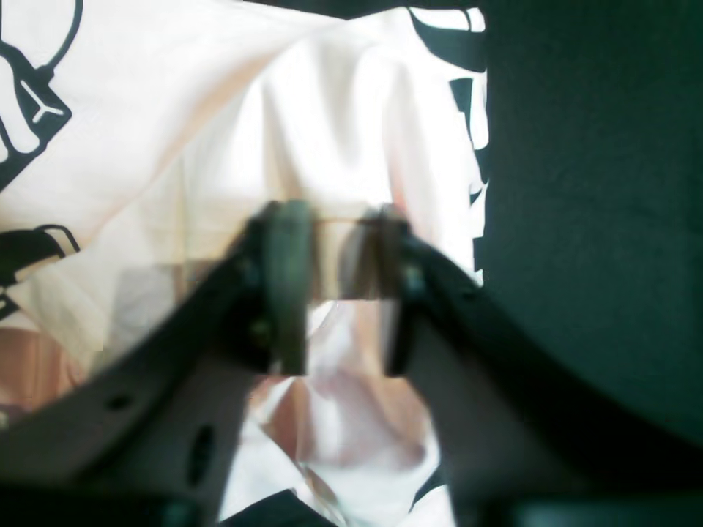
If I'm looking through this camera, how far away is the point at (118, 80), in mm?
about 163mm
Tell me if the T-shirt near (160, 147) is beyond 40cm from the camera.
no
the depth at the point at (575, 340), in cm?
about 24.8cm
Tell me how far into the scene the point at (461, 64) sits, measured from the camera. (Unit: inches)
about 7.8in
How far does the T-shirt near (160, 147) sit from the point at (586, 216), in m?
about 0.226m
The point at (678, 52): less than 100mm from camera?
no
